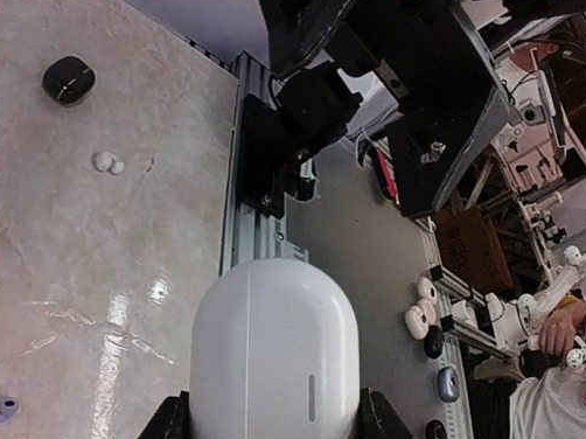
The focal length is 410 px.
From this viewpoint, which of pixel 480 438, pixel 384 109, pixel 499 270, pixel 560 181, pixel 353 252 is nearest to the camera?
pixel 353 252

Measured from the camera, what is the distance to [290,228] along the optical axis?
519mm

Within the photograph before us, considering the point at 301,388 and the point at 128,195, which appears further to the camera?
the point at 128,195

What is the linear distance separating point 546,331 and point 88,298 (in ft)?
3.107

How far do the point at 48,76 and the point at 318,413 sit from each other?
0.375 meters

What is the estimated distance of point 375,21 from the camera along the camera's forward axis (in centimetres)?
17.7

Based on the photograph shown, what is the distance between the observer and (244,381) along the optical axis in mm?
80

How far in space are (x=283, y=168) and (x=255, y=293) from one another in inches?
17.51

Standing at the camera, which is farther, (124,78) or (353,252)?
(353,252)

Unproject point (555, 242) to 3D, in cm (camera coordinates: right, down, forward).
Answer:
(242.8, 22.1, 329.5)

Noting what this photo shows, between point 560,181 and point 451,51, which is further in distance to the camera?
point 560,181

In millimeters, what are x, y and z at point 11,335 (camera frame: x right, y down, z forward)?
(-189, 81, 226)

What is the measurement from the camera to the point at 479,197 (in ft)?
12.165

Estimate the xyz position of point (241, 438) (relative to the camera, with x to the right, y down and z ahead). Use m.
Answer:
(-0.010, 0.044, 0.075)

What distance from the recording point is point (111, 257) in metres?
0.317

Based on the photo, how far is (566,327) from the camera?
2.569 feet

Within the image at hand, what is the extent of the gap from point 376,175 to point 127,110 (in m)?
0.539

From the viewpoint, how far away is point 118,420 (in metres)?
0.257

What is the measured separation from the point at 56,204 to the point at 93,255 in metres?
0.052

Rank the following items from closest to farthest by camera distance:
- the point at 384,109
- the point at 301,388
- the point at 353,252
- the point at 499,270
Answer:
the point at 301,388 < the point at 353,252 < the point at 384,109 < the point at 499,270

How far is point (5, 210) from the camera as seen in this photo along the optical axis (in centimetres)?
25.9

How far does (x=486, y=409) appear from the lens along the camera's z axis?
0.871m

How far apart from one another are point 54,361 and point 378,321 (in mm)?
448
